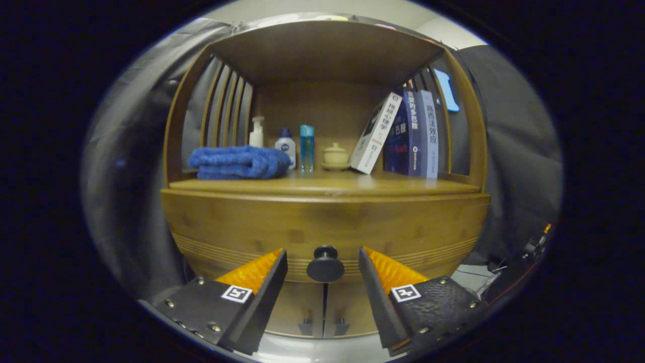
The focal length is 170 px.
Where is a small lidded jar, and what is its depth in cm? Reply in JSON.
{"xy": [335, 156], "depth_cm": 42.4}
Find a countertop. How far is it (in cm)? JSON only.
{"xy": [323, 186], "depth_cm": 20.0}
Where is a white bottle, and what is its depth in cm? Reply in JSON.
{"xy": [285, 146], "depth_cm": 45.5}
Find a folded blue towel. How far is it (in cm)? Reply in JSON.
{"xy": [239, 163], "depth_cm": 23.6}
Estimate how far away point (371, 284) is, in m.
0.09
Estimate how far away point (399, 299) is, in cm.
6.1
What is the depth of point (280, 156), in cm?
28.6
